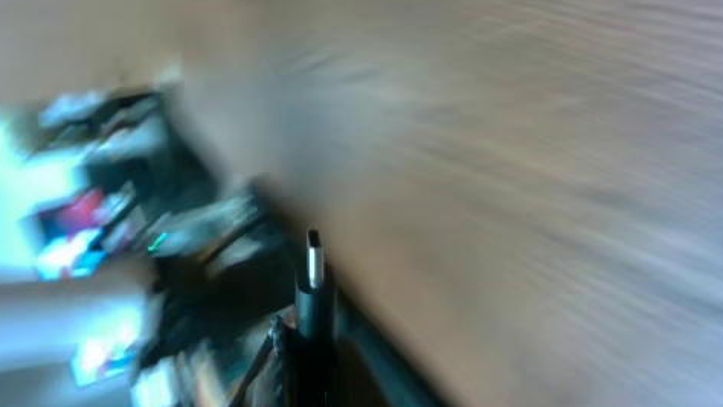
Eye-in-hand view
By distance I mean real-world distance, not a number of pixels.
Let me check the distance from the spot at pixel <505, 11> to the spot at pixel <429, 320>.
Approx. 21.8 cm
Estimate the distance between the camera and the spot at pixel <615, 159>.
Approx. 20.2 cm
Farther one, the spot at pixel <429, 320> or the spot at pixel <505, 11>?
The spot at pixel <429, 320>
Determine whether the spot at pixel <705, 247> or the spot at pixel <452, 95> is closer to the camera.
The spot at pixel <705, 247>
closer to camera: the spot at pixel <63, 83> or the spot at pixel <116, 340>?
The spot at pixel <116, 340>
